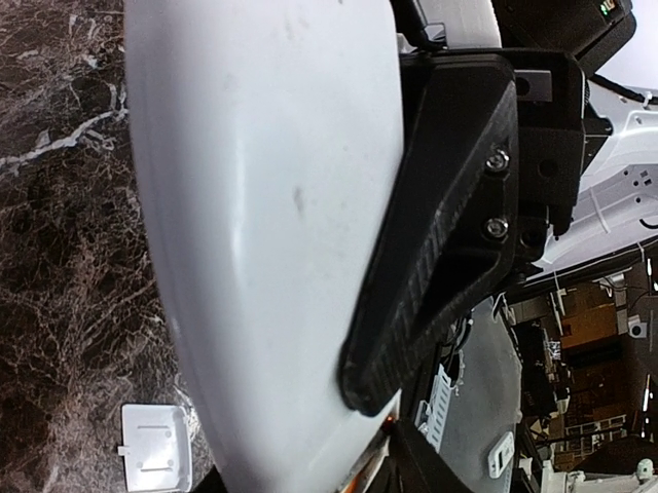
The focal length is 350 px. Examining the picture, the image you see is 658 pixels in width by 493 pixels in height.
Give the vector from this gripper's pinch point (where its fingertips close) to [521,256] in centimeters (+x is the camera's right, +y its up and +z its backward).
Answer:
(6.4, 5.1, -1.2)

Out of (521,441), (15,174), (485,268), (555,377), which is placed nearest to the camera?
(485,268)

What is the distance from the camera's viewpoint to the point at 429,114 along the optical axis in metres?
0.07

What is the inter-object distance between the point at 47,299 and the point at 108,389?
54mm

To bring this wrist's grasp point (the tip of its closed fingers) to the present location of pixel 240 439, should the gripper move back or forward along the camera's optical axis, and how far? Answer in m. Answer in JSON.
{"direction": "back", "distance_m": 0.050}

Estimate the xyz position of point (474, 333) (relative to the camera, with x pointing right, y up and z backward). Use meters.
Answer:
(0.263, -0.146, -0.552)

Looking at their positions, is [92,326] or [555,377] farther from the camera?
[555,377]

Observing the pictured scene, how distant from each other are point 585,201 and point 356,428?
38.8cm

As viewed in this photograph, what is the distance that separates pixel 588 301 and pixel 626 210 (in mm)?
4521

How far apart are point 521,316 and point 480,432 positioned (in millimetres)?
3961

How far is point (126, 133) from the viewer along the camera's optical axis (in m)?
0.20

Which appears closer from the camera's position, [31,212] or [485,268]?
[485,268]

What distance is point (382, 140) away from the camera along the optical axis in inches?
2.33

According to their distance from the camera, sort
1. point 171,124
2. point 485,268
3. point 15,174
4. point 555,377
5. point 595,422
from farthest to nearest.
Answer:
1. point 595,422
2. point 555,377
3. point 15,174
4. point 485,268
5. point 171,124

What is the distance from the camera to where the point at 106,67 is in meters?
0.19

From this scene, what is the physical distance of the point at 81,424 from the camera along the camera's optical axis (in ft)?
0.42

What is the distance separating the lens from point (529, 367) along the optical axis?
9.270 feet

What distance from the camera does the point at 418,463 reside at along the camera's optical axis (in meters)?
0.07

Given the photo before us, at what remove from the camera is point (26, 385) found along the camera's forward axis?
0.11 m

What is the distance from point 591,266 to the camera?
1.893 feet

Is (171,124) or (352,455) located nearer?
(171,124)

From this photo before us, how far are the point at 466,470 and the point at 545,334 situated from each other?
3469 millimetres

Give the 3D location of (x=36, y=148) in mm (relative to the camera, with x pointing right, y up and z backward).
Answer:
(-157, 55, -146)

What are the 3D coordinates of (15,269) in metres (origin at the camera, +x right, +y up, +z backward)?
(-0.147, -0.010, -0.126)

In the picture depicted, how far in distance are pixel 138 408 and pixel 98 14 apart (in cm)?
27.6

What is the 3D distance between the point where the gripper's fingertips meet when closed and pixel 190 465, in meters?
0.12

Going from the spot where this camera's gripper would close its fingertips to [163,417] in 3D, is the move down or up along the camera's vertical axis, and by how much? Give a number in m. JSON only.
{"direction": "down", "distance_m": 0.036}
